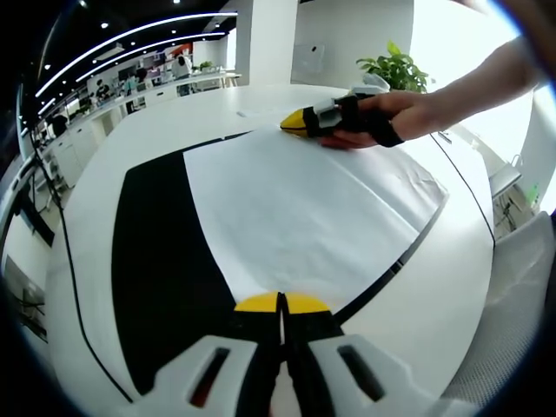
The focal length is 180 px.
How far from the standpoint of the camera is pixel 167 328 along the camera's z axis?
3.65 inches

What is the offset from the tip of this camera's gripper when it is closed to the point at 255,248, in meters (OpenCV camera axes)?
(-0.024, -0.026, 0.032)

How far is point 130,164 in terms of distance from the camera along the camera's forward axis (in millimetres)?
243

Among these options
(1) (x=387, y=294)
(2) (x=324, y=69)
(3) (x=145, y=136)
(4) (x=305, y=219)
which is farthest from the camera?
(2) (x=324, y=69)

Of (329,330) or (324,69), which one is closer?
(329,330)

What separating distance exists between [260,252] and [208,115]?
0.430 meters

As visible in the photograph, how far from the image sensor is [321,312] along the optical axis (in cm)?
8.1

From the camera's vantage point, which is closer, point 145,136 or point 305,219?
point 305,219

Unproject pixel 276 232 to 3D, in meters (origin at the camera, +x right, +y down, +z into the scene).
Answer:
(-0.003, 0.021, 0.160)

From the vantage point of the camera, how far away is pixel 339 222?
0.553ft

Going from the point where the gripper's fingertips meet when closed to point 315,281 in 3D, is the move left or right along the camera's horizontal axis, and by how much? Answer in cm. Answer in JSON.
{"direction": "right", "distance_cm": 2.3}

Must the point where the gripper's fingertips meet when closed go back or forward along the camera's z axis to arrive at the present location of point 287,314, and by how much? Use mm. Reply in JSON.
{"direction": "back", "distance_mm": 31}

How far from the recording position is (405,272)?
136mm

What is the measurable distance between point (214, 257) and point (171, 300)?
5.2 cm

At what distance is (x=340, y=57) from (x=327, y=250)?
10.490 feet

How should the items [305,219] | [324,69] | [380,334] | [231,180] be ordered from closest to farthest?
[380,334]
[305,219]
[231,180]
[324,69]

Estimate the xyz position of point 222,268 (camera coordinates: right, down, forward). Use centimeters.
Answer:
(-4.5, 4.7, 13.3)

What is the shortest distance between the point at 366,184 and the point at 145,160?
1.154 feet

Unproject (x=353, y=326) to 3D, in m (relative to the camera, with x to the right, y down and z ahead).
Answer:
(0.053, 0.085, 0.106)

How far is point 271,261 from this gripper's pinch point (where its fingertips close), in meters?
0.032

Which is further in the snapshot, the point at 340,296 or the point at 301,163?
the point at 301,163

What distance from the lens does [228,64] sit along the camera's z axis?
4.334 m

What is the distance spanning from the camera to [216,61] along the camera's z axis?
4.424m

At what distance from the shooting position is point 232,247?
148mm

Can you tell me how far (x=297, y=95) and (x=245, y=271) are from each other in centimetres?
73.8

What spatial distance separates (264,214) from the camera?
0.175m

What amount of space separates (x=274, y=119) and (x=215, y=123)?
5.40 inches
